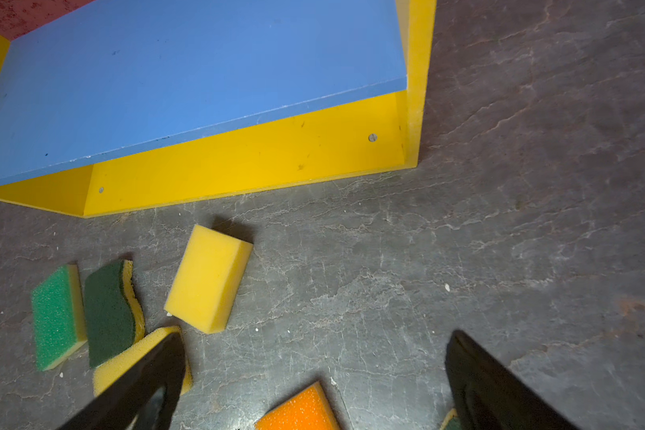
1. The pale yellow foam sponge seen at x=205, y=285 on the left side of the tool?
Yes.
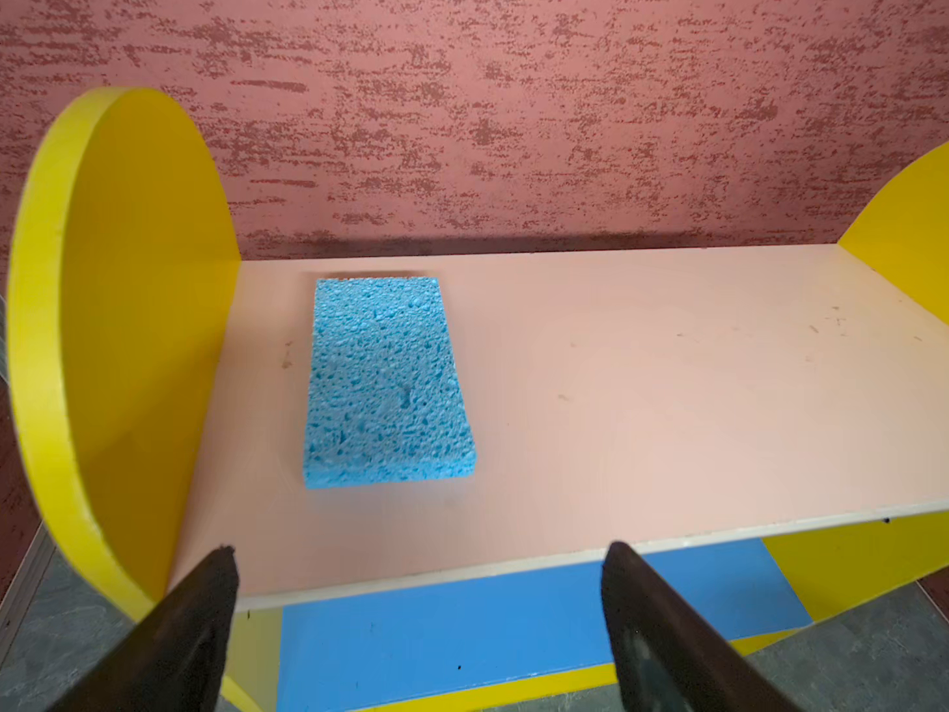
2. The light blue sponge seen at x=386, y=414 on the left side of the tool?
Yes.
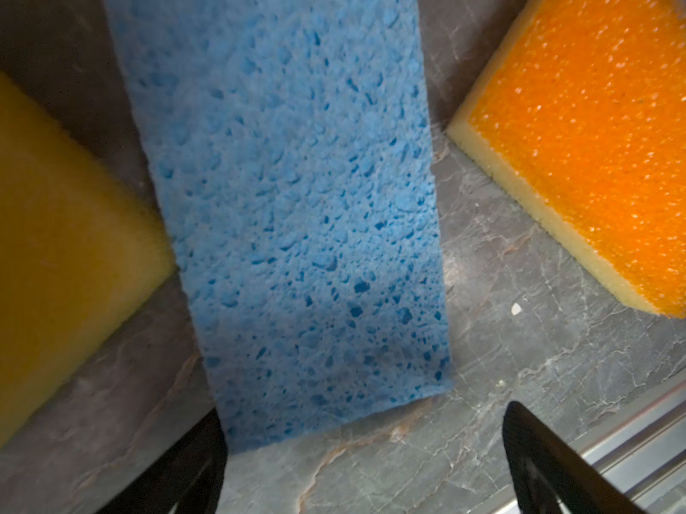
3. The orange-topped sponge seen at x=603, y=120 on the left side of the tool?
No.
